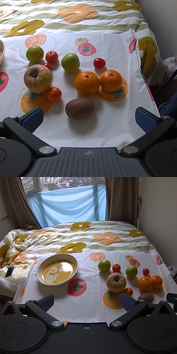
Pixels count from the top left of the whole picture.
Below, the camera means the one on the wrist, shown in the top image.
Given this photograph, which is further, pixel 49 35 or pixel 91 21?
pixel 91 21

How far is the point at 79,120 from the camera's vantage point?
0.33m

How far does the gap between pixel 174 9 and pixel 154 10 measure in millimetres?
284

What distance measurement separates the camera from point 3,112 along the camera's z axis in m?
0.33

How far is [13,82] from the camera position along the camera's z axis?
375mm

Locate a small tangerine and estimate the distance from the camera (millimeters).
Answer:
(54,93), 330 millimeters

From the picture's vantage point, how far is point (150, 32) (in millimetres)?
745

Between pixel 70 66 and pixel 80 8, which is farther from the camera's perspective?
pixel 80 8

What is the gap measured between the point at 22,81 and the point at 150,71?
0.64 metres

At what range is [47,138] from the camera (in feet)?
0.98

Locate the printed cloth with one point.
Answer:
(105, 119)

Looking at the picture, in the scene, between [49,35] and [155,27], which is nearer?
[49,35]

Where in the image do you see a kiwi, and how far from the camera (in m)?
(79, 108), 0.307 m

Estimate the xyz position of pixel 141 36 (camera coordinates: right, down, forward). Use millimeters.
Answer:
(299, -284, 726)

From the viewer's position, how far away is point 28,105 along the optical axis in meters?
0.34

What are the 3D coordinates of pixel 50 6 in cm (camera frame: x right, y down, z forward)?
(-30.3, -63.7, 96.2)

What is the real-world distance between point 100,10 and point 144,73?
56.8 centimetres

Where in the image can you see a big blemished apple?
(38, 78)

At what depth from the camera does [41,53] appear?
15.73 inches

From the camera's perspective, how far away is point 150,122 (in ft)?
0.34

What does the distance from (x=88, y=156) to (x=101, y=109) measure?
28.8cm
